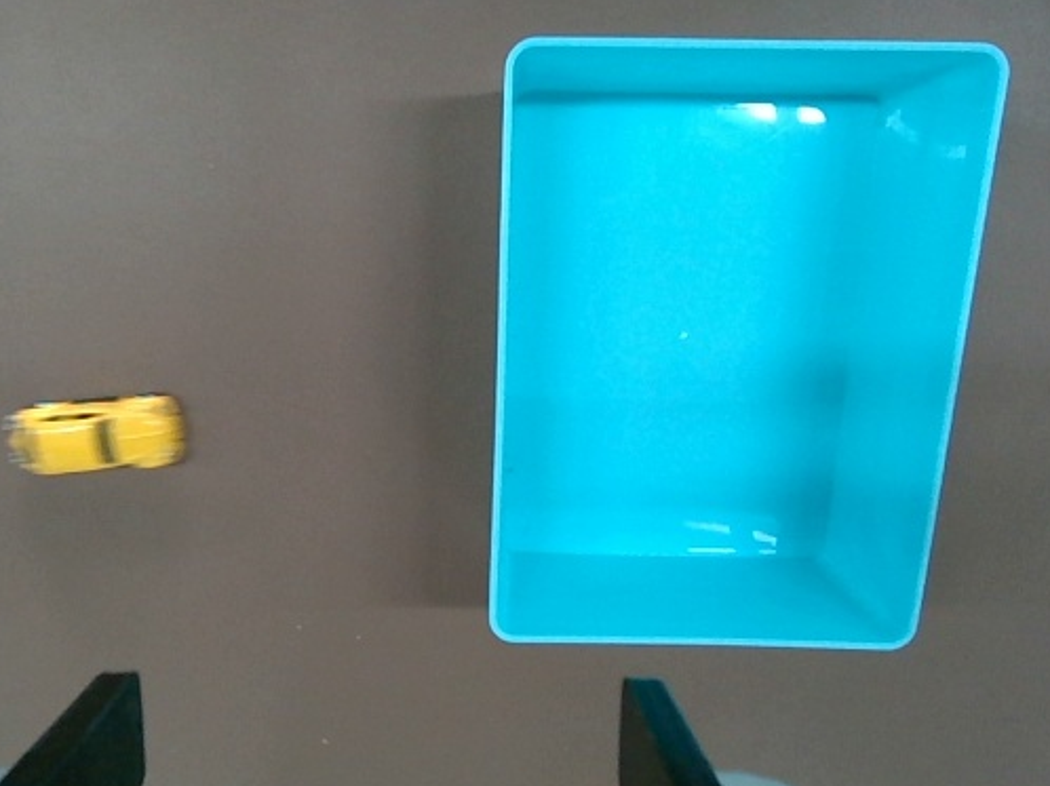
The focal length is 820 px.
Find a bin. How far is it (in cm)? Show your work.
Pixel: (945, 333)
Opposite edges: (498, 336), (964, 348)
Apparent size = √((964 − 498)² + (348 − 336)²) = 466 px
Actual size ≈ 25.6 cm
Depth = focal length × actual size ÷ apparent size = 820 × 25.6 ÷ 466 = 45.0 cm
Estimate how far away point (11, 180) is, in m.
0.509
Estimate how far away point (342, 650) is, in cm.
57.8
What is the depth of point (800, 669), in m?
0.571
